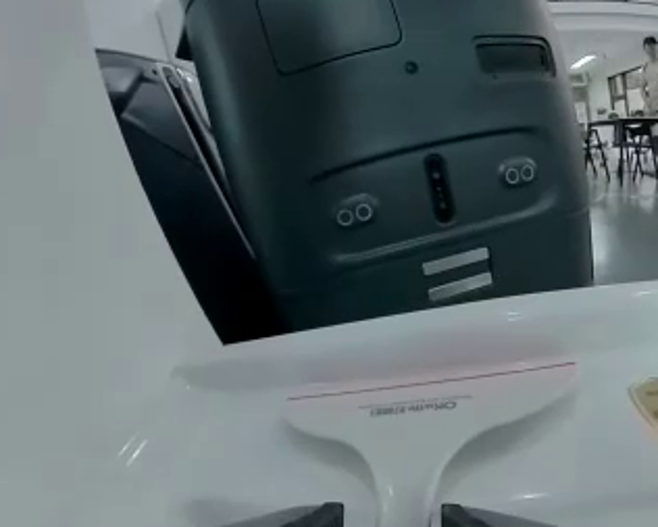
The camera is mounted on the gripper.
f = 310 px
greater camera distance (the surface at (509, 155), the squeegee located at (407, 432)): surface at (509, 155)
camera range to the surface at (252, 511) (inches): 4.4
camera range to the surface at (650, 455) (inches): 2.6
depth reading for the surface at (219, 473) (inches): 5.2
